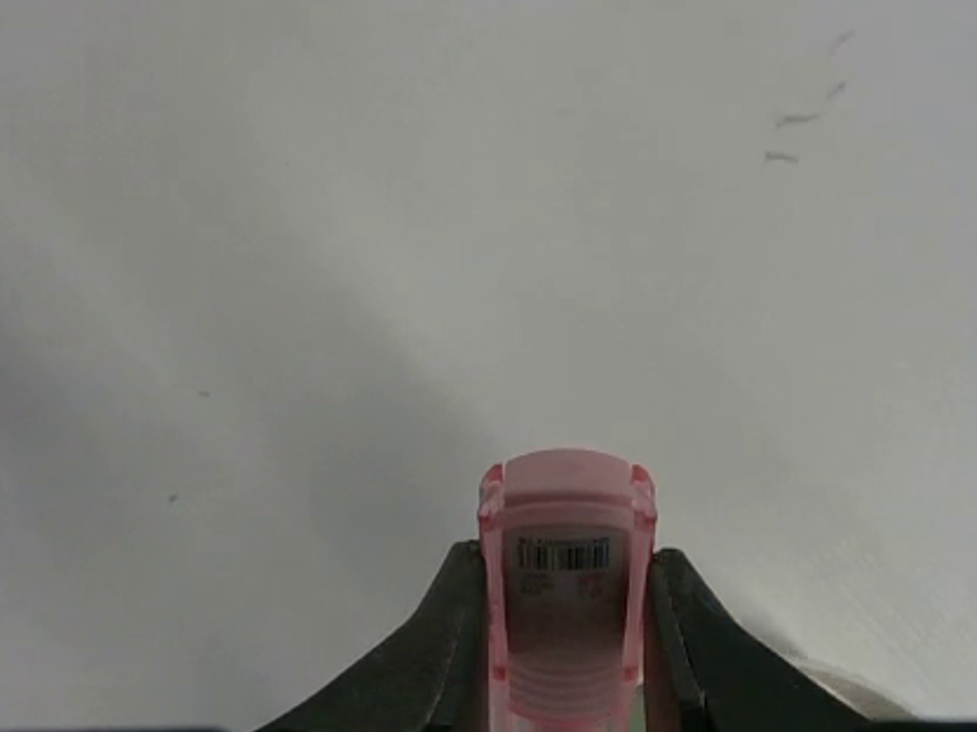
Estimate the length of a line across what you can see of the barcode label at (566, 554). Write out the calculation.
Real span ≈ 1.3 cm
Opposite edges: (517, 554), (609, 554)
Span in pixels = 609 − 517 = 92 px
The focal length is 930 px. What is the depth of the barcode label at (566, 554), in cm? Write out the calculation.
Distance from the camera = focal length × real span / span in pixels = 930 × 1.3 / 92 = 13.1 cm
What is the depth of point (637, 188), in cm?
35.5
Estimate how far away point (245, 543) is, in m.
0.329
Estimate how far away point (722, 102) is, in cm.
36.2
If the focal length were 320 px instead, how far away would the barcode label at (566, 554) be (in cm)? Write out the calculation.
Distance from the camera = focal length × real span / span in pixels = 320 × 1.3 / 92 = 4.5 cm
